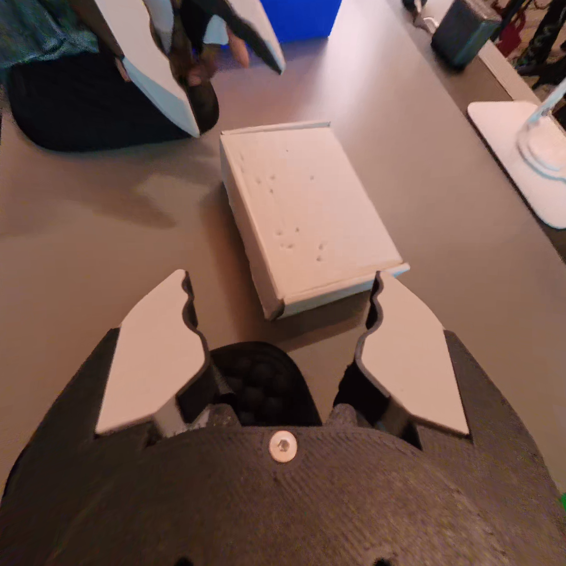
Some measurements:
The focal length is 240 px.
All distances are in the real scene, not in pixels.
| the point at (x=465, y=324)–the point at (x=216, y=391) distance | 242 millimeters. |
| camera range to the point at (x=20, y=398) | 157 millimeters. |
| the point at (x=28, y=177) → the point at (x=386, y=421) length | 318 millimeters. |
